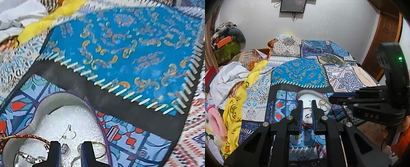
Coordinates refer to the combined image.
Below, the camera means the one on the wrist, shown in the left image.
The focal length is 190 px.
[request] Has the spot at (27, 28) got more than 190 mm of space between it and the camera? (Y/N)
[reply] Y
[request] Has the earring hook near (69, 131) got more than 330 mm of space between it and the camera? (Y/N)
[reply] N
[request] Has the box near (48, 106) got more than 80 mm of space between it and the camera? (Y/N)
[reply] Y
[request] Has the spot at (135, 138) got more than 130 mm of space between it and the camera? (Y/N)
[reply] Y
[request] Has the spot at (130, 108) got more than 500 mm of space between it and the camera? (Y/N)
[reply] N
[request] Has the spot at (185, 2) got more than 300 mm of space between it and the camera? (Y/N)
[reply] Y
